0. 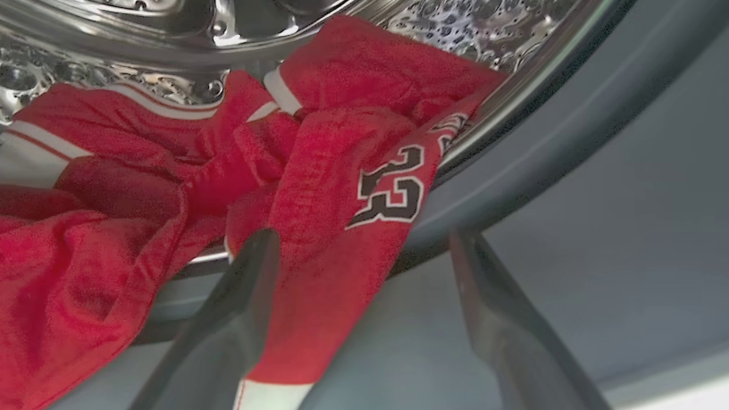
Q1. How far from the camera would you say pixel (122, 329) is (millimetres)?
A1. Approximately 141 mm.

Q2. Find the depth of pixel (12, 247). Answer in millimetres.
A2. Approximately 149 mm.

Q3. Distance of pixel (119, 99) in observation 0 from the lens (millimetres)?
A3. Approximately 298 mm.

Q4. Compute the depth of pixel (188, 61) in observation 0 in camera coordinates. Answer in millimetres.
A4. Approximately 352 mm.

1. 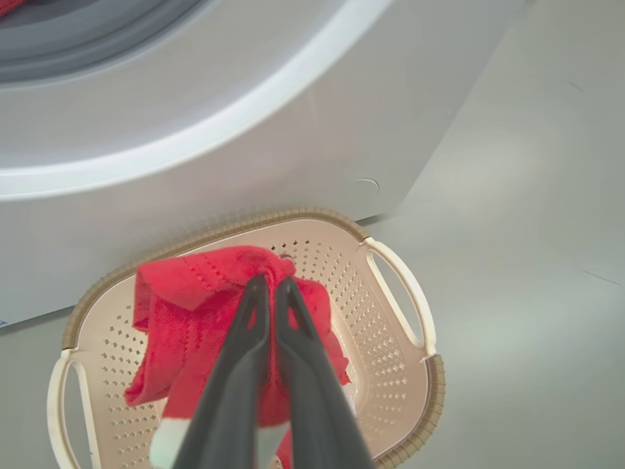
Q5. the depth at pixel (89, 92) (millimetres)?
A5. Approximately 175 mm.

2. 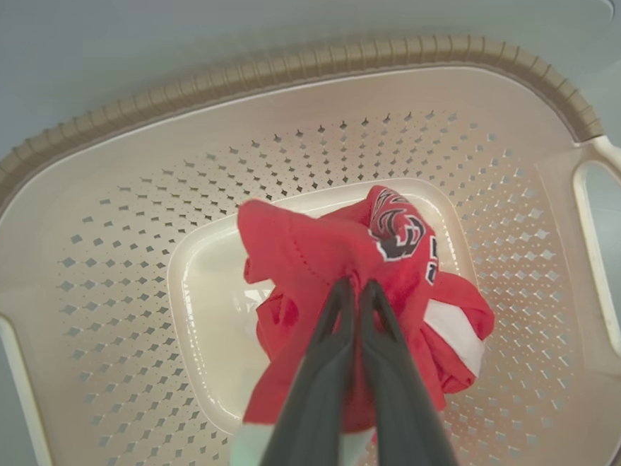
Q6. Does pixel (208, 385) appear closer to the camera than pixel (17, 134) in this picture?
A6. Nope.

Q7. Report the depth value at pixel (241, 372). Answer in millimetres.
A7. Approximately 226 mm.

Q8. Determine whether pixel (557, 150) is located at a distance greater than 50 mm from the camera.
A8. Yep.

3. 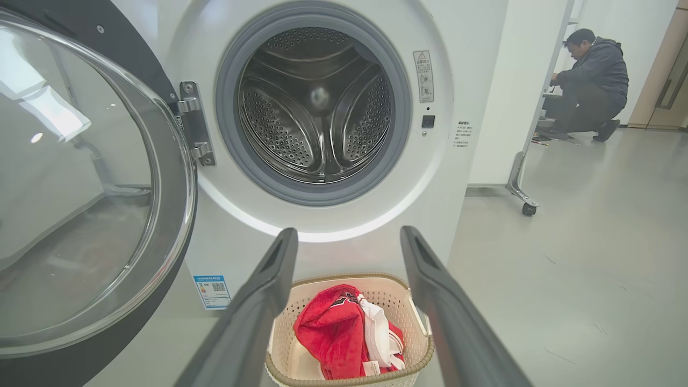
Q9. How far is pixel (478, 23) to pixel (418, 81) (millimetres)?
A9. Approximately 109 mm.

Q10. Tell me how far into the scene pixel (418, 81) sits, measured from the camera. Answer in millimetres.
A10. Approximately 416 mm.

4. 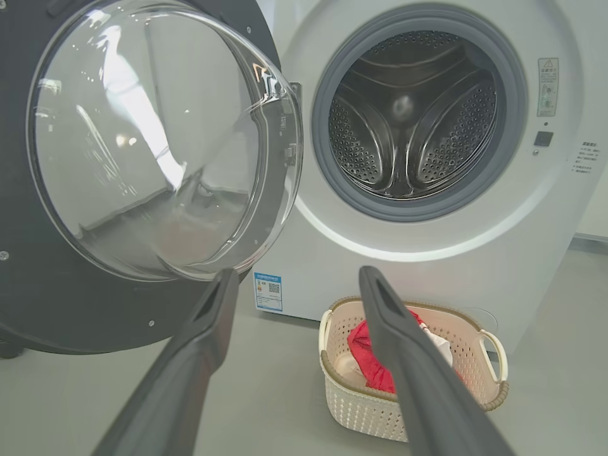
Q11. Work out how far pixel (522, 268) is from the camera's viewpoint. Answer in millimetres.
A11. Approximately 561 mm.

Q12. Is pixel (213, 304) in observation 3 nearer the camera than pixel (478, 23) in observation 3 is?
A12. Nope.

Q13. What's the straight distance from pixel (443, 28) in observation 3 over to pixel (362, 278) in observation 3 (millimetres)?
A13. Approximately 465 mm.

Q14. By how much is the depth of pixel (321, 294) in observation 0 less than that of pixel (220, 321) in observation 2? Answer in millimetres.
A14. 95 mm.

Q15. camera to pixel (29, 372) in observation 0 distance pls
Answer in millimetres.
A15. Approximately 134 mm.

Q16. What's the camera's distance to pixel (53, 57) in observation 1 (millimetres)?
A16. Approximately 156 mm.

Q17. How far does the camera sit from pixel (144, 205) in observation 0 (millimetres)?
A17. Approximately 223 mm.

